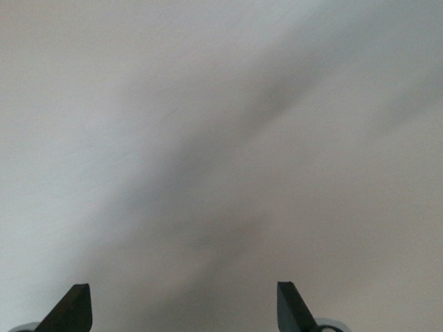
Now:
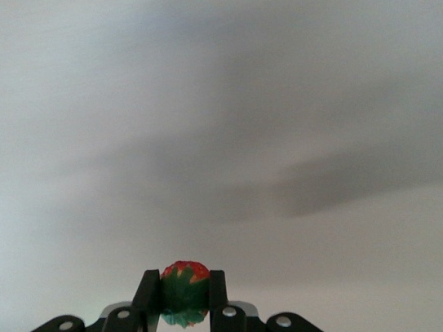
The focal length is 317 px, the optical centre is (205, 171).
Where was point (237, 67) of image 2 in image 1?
[330, 86]
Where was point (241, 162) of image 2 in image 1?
[350, 160]
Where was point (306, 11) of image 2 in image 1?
[372, 32]
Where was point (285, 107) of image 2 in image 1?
[374, 102]
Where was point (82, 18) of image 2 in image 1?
[201, 94]
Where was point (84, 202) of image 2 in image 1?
[210, 258]
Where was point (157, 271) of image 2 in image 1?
on the gripper
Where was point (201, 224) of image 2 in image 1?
[326, 233]
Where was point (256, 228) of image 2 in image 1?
[377, 216]
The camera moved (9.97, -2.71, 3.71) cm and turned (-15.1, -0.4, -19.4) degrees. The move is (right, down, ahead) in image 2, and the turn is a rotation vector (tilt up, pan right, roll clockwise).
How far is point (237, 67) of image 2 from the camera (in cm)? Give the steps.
Match in image 1: (330, 86)
Lens distortion: small
With the camera's turn undone = (330, 86) rotated by (15.1, 0.4, 19.4) degrees = (383, 43)
Parallax in x = 383 - 237 = 146 px
Pixels from centre = 383 - 205 = 178 px
Depth = (focal length * move right - pixels from centre * move ahead) / parallax = (317 * 9.97 - 178 * 3.71) / 146 = (3160.49 - 660.38) / 146 = 2500.11 / 146 = 17.1 cm
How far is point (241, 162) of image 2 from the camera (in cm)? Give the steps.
Match in image 1: (350, 160)
Lens distortion: small
With the camera's turn undone = (350, 160) rotated by (15.1, 0.4, 19.4) degrees = (366, 127)
Parallax in x = 366 - 241 = 125 px
Pixels from centre = 366 - 205 = 161 px
Depth = (focal length * move right - pixels from centre * move ahead) / parallax = (317 * 9.97 - 161 * 3.71) / 125 = (3160.49 - 597.31) / 125 = 2563.18 / 125 = 20.5 cm
